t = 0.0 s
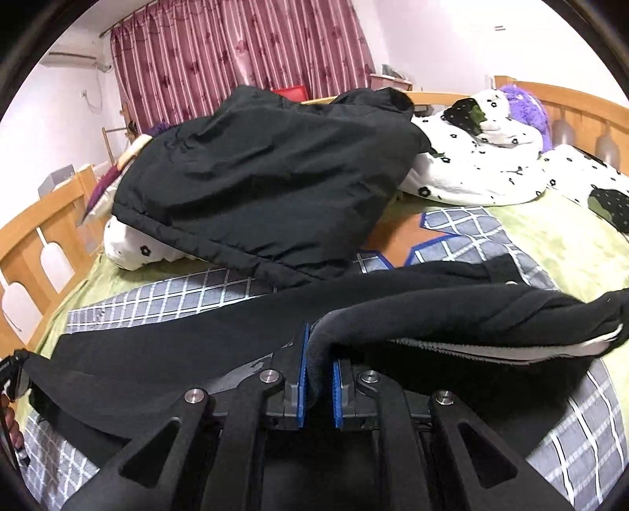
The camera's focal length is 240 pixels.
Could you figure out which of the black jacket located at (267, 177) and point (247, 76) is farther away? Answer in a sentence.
Between the black jacket located at (267, 177) and point (247, 76), the object deeper in the scene is point (247, 76).

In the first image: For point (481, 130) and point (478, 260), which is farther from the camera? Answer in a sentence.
Comparing point (478, 260) and point (481, 130), the more distant object is point (481, 130).

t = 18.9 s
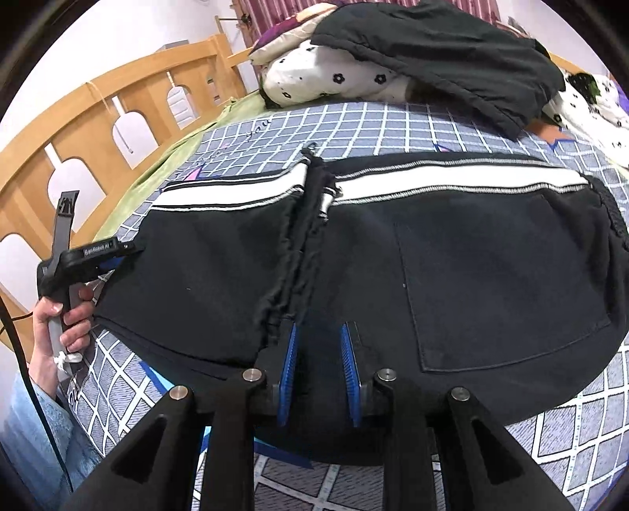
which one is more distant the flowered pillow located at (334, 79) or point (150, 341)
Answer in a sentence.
Of the pair the flowered pillow located at (334, 79) and point (150, 341), the one farther out is the flowered pillow located at (334, 79).

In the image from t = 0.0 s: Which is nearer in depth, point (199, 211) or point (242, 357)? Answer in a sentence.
Out of point (199, 211) and point (242, 357), closest to the camera is point (242, 357).

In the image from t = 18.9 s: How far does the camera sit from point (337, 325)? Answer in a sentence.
The camera is separated from point (337, 325) by 0.150 m.

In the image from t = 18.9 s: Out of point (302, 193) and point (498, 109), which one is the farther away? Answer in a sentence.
Ranking point (302, 193) and point (498, 109) by depth, the farther comes out as point (498, 109).

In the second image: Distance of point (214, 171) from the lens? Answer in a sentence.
Seen from the camera, point (214, 171) lies at a depth of 0.402 m.

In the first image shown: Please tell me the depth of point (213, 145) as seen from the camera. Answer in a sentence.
From where the picture was taken, point (213, 145) is about 0.330 m away.

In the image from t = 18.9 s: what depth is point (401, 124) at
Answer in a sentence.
The camera's distance to point (401, 124) comes out to 0.355 m.

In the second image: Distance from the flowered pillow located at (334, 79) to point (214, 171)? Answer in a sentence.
In the real scene, point (214, 171) and the flowered pillow located at (334, 79) are separated by 0.337 m, point to point.

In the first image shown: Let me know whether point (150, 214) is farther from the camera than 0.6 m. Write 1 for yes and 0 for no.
0

